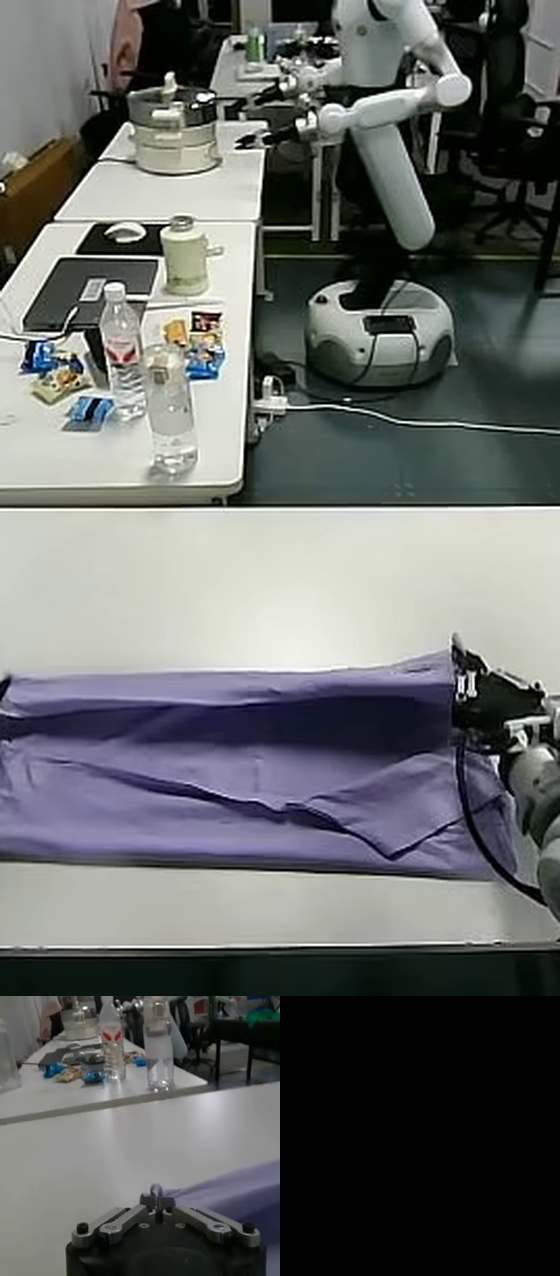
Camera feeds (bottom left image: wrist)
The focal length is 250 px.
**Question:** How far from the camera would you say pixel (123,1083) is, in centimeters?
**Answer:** The camera is 68.3 centimeters from pixel (123,1083).

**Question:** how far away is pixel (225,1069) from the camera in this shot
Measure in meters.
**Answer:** That's 3.643 meters.

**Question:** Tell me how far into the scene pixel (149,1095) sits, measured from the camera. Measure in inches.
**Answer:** Maybe 23.2 inches.

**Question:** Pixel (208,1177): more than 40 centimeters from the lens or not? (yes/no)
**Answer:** no

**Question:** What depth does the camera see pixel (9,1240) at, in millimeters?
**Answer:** Its depth is about 240 millimeters.

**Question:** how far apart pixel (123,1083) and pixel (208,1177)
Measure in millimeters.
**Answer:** About 447 millimeters.

